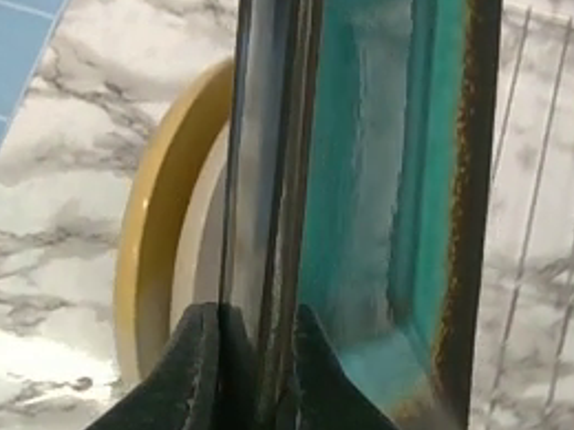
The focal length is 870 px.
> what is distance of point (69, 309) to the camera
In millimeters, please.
548
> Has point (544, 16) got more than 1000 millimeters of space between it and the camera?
No.
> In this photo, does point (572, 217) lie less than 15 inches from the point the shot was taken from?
No.
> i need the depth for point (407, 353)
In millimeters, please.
219
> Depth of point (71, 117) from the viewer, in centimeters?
59
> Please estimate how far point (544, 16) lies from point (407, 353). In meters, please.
0.47
